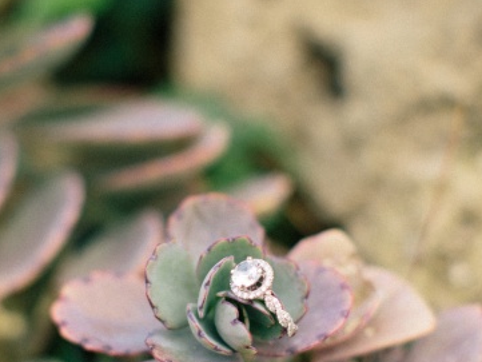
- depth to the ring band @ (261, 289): 19.9 cm
